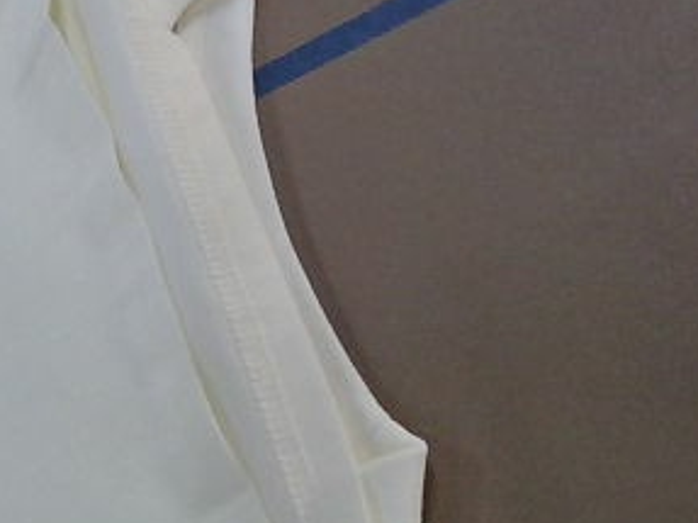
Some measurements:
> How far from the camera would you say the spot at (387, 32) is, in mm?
About 331 mm.
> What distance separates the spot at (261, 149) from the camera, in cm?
About 33.1 cm.
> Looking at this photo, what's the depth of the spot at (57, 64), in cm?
About 37.7 cm.
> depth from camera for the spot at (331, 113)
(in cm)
About 33.0 cm.
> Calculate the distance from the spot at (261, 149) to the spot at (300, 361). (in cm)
About 6.7 cm.
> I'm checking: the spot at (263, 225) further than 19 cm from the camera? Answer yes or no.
Yes.
